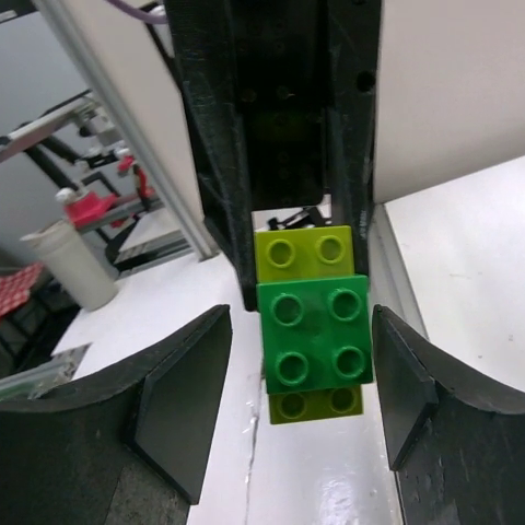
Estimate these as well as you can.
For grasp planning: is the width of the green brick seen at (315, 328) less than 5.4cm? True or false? true
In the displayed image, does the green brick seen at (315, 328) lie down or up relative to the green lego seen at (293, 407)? up
